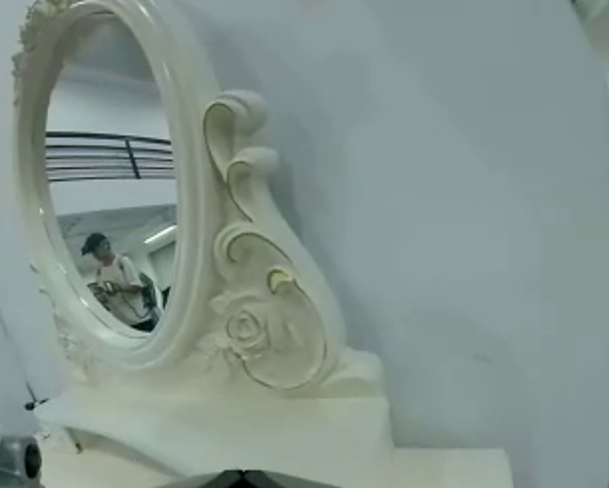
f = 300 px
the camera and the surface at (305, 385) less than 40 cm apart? yes
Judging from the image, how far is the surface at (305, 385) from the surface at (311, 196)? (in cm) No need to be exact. about 20 cm
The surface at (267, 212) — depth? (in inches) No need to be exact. about 12 in
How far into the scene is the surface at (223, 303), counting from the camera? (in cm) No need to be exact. about 33 cm
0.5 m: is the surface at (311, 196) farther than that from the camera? no
